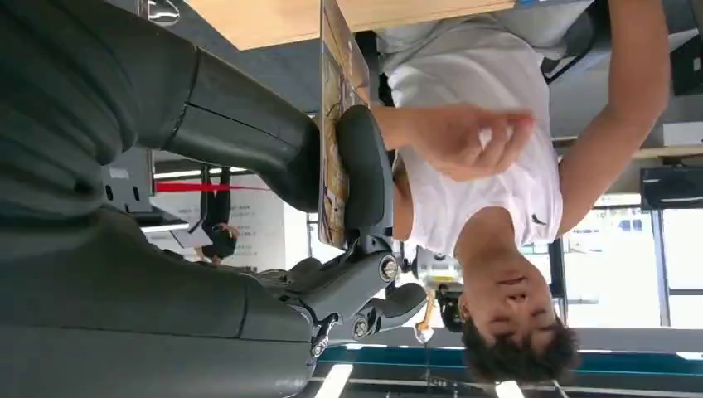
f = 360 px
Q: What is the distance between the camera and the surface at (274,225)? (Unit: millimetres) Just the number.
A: 5415
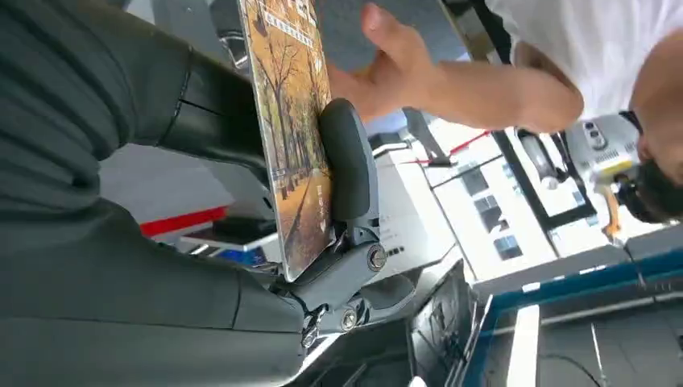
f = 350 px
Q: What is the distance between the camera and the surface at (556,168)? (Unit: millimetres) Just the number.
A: 1745
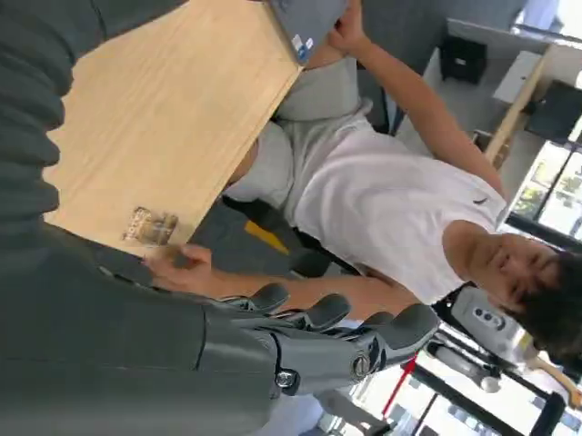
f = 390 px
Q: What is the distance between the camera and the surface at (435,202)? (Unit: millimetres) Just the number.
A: 899
